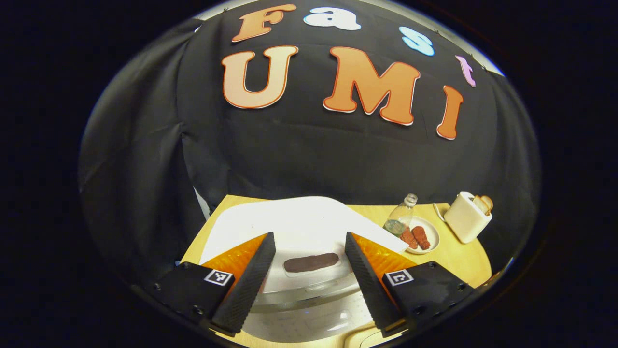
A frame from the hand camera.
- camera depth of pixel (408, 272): 2.4 inches.
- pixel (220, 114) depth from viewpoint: 21.6 inches.
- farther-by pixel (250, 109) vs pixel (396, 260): 16.9 inches.
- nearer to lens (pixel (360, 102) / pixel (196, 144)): Pixel (360, 102).
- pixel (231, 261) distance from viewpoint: 3.5 inches.
